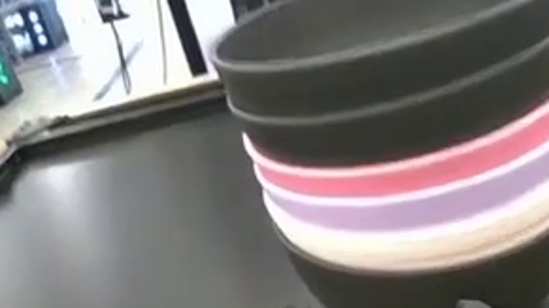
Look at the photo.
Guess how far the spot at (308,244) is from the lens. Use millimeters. The camera is 253 millimeters from the spot at (308,244).
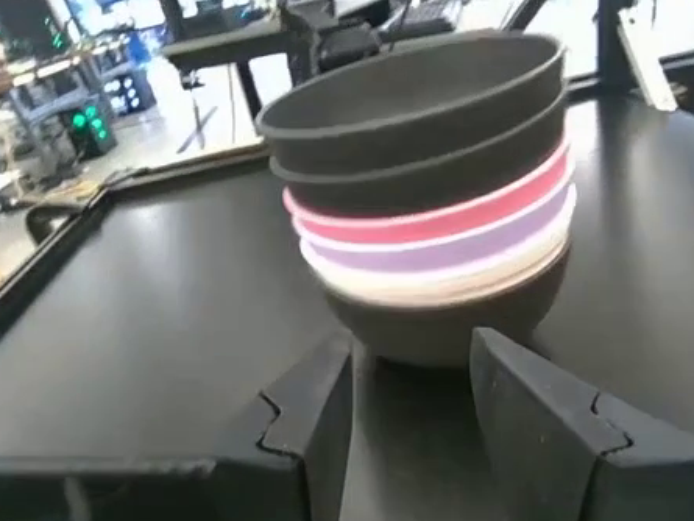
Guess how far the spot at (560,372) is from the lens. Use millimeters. The camera is 81 millimeters from the spot at (560,372).
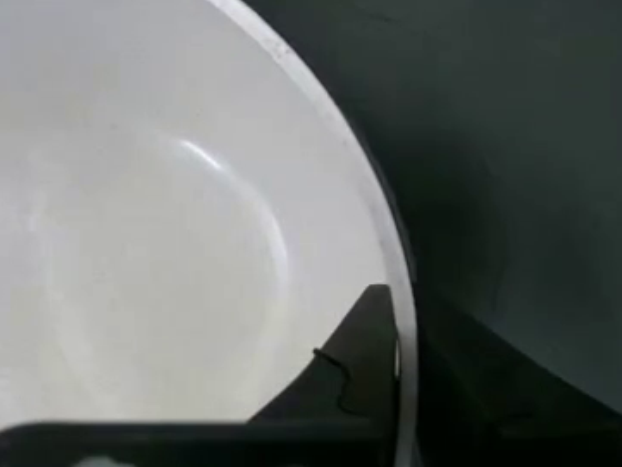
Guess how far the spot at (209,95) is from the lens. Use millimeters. The camera is 130 millimeters from the spot at (209,95).
